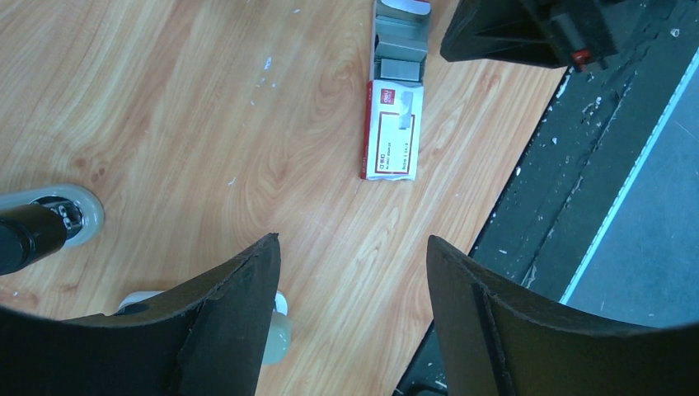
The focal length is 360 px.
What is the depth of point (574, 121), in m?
0.31
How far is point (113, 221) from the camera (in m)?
0.22
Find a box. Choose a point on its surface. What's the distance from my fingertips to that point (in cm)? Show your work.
Where the fingertips would meet: pixel (352, 243), depth: about 14.9 cm
Box: pixel (401, 16), depth: about 23.9 cm
Ahead = object depth - fingertip depth = 23.9 - 14.9 = 9.0 cm
Right of the fingertips: about 3.2 cm
Down from the fingertips: about -14.2 cm
Total distance = sqrt(ahead^2 + right^2 + down^2) = sqrt(9.0^2 + 3.2^2 + (-14.2)^2) = 17.1 cm
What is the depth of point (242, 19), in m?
0.22
